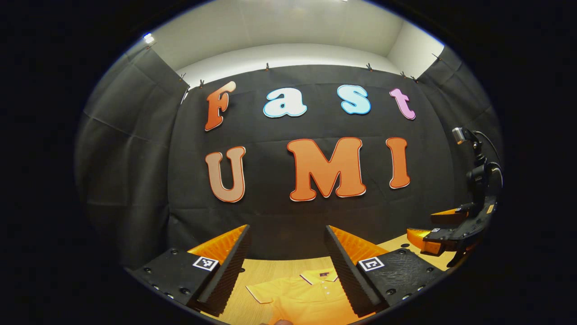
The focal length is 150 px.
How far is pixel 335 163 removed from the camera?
26.96 inches

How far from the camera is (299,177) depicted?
69.5cm

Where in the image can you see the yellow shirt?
(306, 298)

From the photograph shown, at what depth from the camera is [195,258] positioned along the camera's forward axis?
0.201ft

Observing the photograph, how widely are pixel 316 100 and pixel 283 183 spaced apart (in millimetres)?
578

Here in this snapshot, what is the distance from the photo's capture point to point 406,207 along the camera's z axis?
0.641 m

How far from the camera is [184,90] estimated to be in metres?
0.911

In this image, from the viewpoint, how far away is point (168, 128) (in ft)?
2.446

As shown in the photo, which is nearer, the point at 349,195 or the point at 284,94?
the point at 349,195

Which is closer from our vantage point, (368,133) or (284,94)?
(368,133)

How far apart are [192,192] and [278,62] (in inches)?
53.16

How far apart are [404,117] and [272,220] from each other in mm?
1143

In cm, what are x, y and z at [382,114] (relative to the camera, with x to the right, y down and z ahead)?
(59.7, -35.8, 72.1)

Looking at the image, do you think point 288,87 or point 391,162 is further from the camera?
point 288,87

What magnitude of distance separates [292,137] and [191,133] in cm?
69.7

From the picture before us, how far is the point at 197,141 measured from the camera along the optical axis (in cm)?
81.2

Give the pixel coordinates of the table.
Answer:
(257, 275)

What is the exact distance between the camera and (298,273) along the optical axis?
1.613ft

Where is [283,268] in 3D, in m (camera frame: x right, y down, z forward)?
(-0.022, 0.599, 0.559)
